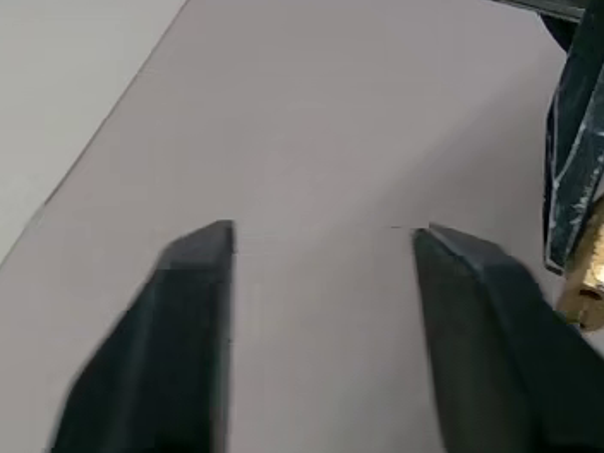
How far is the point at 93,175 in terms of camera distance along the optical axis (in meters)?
0.328

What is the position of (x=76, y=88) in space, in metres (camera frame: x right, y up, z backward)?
(-0.133, 0.082, -0.390)

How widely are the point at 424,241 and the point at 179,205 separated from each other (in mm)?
221

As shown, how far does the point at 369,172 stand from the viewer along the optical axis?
32.8cm

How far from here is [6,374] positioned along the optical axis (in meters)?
0.242

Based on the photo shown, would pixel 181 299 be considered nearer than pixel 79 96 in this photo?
Yes

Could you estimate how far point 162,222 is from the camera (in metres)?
0.300

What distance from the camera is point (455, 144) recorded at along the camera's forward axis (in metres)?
0.339

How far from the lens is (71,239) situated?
0.294 m

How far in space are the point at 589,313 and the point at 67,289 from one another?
0.213 metres

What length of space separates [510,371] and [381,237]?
224 millimetres

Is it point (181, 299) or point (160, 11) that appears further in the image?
point (160, 11)

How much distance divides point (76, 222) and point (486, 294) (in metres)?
0.257

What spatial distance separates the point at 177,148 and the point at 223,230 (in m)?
0.256

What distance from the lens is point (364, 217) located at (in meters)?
0.304

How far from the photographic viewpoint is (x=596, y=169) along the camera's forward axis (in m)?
0.122

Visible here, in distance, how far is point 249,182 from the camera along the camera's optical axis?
321 mm

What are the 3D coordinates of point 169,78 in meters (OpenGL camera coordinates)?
(-0.078, 0.088, -0.392)

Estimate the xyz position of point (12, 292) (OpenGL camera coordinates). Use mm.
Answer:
(-119, -27, -272)

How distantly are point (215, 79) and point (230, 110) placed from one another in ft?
0.114
